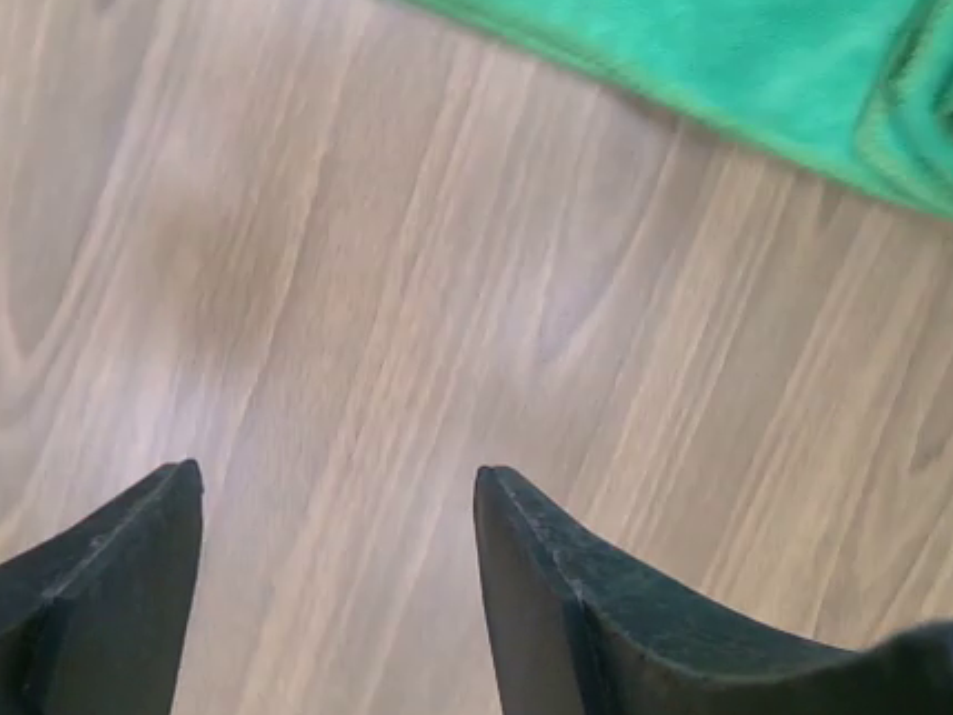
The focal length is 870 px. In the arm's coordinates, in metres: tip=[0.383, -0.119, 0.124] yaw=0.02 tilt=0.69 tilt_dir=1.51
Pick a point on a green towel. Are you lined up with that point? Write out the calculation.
Green towel: pixel (856, 7)
Spot straight below the gripper: (328, 366)
Error right in the picture ≈ 0.149 m
Error up in the picture ≈ 0.100 m
Picture right, in the arm's axes = (cos(yaw), sin(yaw)) = (cos(0.02), sin(0.02)) = (1.000, 0.020)
Picture up, in the arm's axes = (-sin(yaw), cos(yaw)) = (-0.020, 1.000)
Move = error right * picture right + error up * picture up = 0.149 * (1.000, 0.020) + 0.100 * (-0.020, 1.000) = (0.147, 0.103) m
Goal = tip + move = (0.383, -0.119) + (0.147, 0.103) = (0.530, -0.016) m
Distance to move = sqrt(0.147^2 + 0.103^2) = 0.179 m
Lined up (within 0.02 m)? 0.179 >= 0.02, so no
